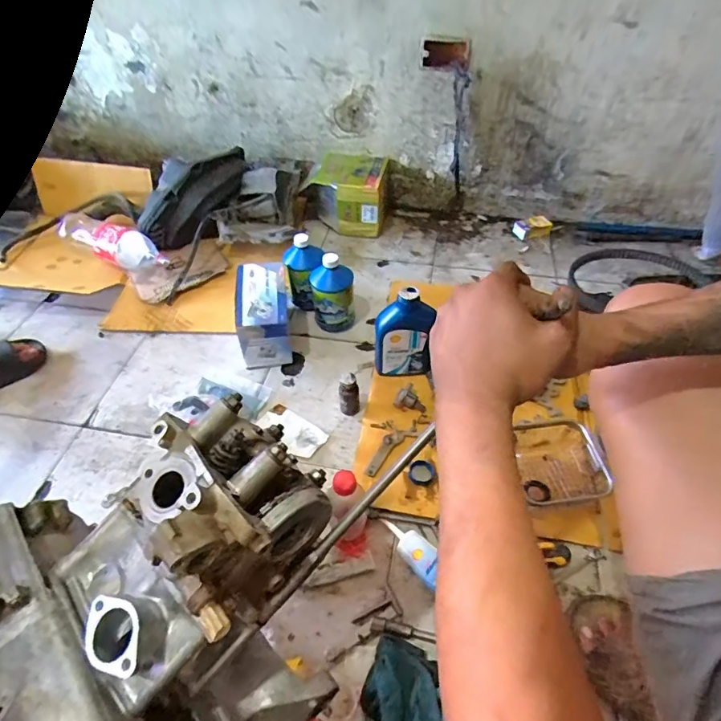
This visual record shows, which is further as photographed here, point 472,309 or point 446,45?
point 446,45

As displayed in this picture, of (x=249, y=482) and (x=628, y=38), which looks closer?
(x=249, y=482)

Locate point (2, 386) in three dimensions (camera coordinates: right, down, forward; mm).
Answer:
(-712, 52, 922)

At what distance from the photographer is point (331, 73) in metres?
1.100

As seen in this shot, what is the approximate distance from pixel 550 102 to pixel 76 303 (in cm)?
126.3

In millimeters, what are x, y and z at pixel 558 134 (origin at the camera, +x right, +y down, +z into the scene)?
(514, -587, 1202)

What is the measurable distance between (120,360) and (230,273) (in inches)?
12.99

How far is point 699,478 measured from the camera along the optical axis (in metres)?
0.408

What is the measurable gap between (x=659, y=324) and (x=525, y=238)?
3.389ft

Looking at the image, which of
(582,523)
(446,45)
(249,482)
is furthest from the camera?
(446,45)

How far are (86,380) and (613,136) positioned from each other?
1.390m

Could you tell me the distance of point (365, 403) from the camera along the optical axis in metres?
0.881

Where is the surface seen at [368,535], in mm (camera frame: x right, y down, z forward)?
(12, 266, 706)

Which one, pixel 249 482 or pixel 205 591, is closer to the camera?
pixel 205 591

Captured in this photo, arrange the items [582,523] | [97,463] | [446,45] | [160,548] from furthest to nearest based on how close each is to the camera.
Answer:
[446,45]
[97,463]
[582,523]
[160,548]

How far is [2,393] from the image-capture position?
915 millimetres

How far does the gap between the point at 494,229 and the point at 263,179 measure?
658 millimetres

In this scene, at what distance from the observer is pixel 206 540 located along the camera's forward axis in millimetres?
266

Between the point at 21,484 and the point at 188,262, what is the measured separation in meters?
0.602

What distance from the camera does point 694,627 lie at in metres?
0.358

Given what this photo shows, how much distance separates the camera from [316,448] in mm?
811

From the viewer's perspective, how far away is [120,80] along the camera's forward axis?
4.169ft

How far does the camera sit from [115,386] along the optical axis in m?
0.936
